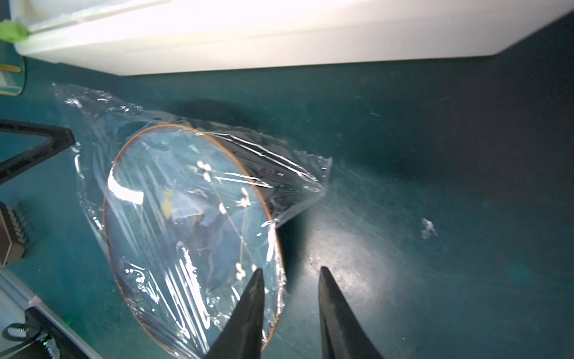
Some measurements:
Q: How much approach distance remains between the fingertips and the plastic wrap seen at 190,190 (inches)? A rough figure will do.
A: about 3 in
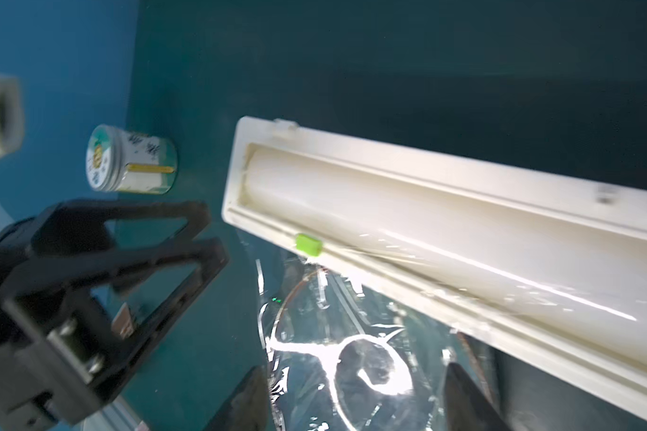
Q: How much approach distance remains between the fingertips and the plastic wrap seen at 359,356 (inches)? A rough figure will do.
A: about 6 in
